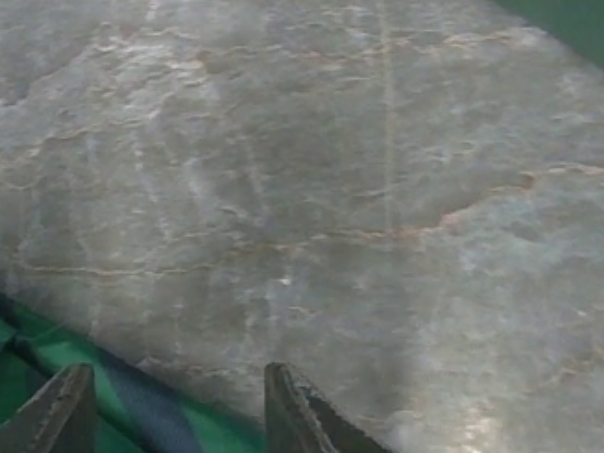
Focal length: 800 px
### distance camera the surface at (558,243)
About 26.1 centimeters.

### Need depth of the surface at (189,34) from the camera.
I'd estimate 28.6 centimeters.

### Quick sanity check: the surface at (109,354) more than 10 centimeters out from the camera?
yes

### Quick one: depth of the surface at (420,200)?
Estimated at 26.8 centimeters.

